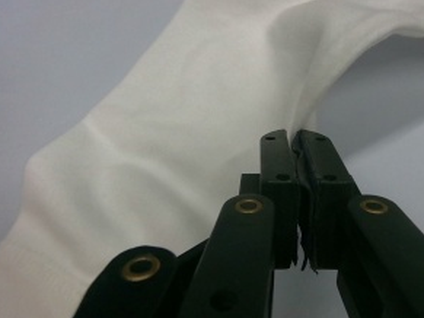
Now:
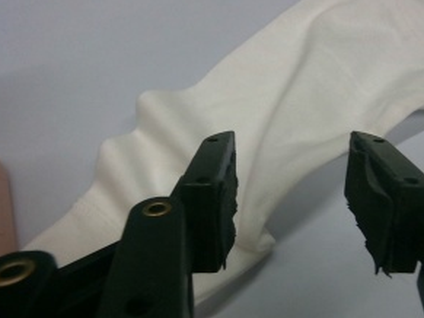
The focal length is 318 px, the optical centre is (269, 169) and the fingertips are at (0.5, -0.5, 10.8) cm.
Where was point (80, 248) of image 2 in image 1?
[17, 306]
